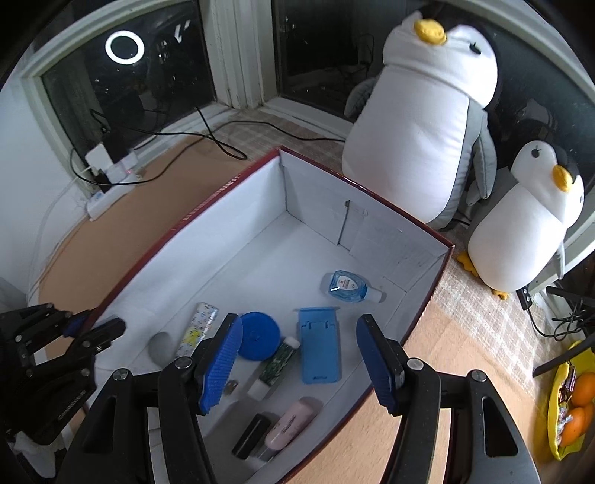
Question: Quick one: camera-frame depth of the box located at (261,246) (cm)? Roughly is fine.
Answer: 27 cm.

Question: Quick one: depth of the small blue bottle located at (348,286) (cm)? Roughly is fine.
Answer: 23 cm.

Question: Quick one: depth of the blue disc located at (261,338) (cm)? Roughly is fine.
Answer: 21 cm.

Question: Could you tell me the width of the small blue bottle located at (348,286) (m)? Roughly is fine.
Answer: 0.03 m.

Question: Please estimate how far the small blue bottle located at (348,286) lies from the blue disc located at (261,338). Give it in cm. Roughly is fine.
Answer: 10 cm.

